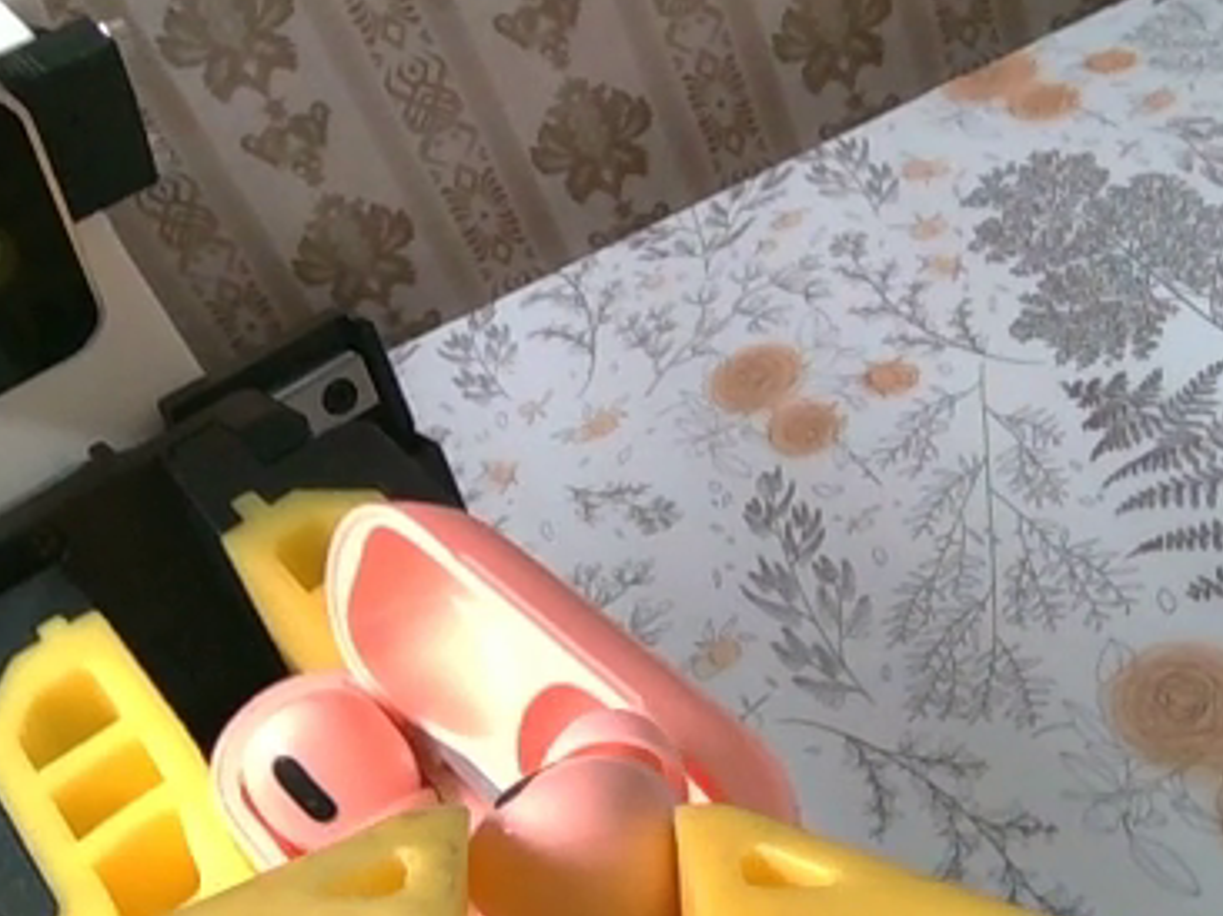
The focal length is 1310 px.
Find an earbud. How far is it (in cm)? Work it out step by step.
Location: (322, 760)
Endpoints: (240, 790), (397, 726)
Apparent size = √((397 − 240)² + (790 − 726)²) = 170 px
Physical size ≈ 1.6 cm
Depth = focal length × physical size / apparent size = 1310 × 1.6 / 170 = 12.3 cm
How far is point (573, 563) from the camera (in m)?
0.49
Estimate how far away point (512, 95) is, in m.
0.68
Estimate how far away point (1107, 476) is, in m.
0.43
